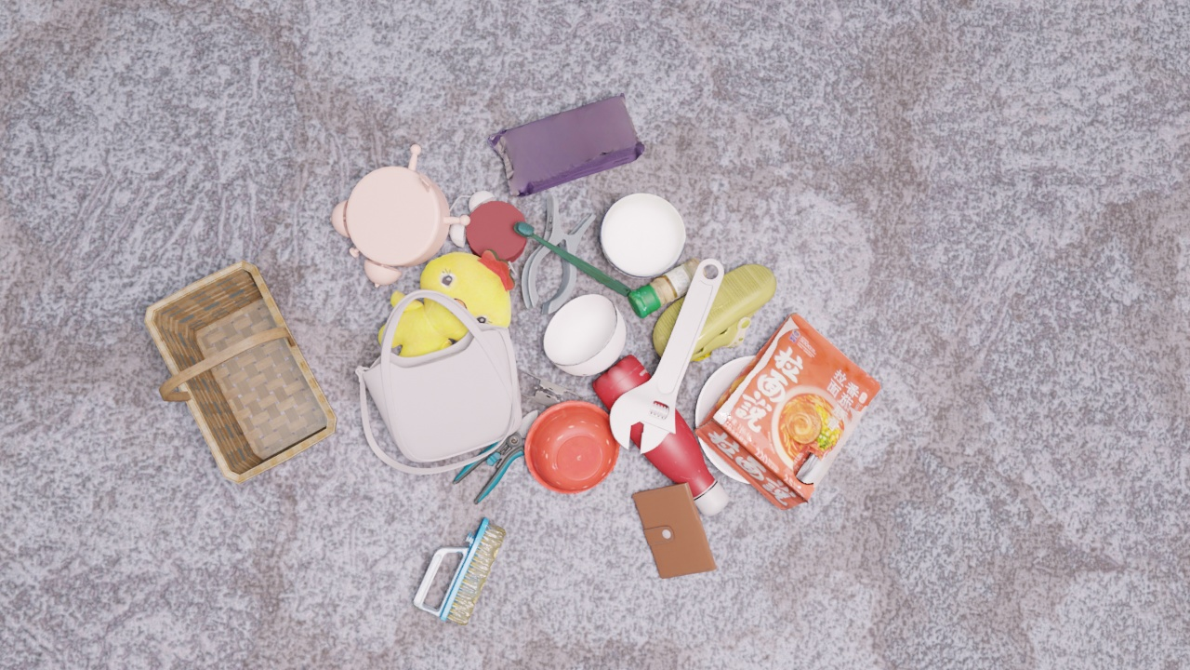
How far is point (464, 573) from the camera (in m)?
1.075
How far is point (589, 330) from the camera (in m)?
1.112
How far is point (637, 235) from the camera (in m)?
1.151
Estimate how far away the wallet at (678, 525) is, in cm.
112.5
